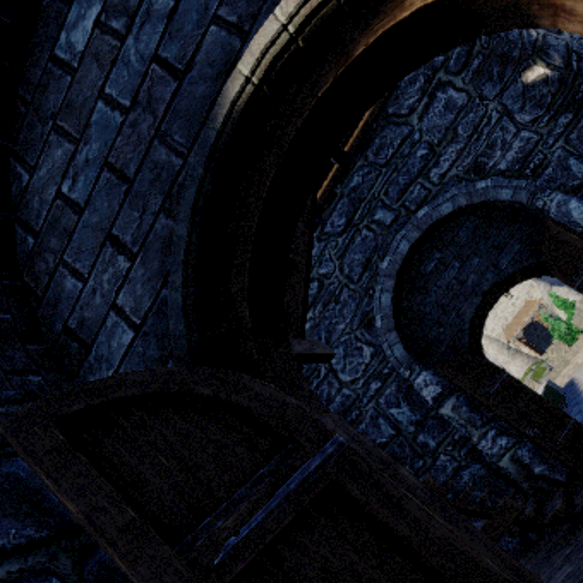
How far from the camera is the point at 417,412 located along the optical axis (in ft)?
28.1

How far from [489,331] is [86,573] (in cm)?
6979

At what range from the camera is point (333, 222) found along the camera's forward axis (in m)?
9.56

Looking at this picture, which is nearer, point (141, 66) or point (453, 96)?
point (141, 66)

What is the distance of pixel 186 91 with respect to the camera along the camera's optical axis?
92.6 inches

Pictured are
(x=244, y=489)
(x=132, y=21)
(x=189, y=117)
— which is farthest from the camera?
(x=132, y=21)

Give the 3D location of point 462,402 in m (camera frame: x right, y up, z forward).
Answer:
(2.57, -1.71, 8.08)

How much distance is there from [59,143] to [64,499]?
67.1 inches

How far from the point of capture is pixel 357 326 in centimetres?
917

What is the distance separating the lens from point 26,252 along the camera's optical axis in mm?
2691

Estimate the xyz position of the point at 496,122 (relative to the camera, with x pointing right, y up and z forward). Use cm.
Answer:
(302, 239, 860)

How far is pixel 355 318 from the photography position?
30.2ft

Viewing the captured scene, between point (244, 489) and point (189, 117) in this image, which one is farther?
point (189, 117)

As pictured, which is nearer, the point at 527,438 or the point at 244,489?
the point at 244,489

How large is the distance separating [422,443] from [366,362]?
159cm

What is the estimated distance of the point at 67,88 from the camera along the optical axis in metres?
2.65

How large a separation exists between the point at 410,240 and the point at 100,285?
696 cm

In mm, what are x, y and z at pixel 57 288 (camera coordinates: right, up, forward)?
(-1084, -10, 2582)

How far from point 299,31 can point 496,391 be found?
23.5ft

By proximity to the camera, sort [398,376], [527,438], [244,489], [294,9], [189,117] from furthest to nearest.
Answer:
[398,376]
[527,438]
[189,117]
[294,9]
[244,489]

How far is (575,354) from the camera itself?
3414 centimetres

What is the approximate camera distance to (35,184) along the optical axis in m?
2.70

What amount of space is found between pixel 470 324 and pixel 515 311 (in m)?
61.8
